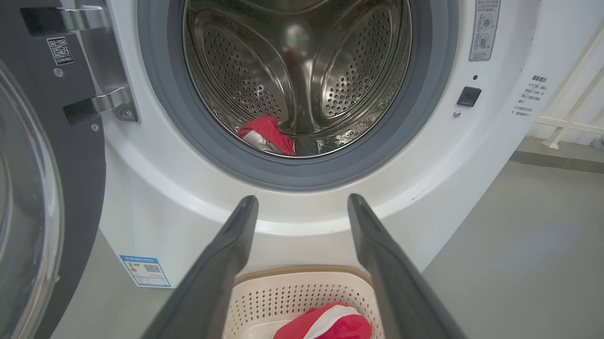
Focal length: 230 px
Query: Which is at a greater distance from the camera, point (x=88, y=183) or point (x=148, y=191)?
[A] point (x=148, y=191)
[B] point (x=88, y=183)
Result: A
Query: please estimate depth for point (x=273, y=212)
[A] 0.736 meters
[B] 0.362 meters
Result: B
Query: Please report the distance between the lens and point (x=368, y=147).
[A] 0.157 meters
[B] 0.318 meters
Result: B
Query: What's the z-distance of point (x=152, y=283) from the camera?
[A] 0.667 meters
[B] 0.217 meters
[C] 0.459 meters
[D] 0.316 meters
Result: C
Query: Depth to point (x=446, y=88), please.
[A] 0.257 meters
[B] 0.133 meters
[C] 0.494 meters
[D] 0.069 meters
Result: A
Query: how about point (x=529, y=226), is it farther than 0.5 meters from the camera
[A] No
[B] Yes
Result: B
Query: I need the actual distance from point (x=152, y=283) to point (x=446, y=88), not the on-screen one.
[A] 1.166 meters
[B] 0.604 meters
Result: B
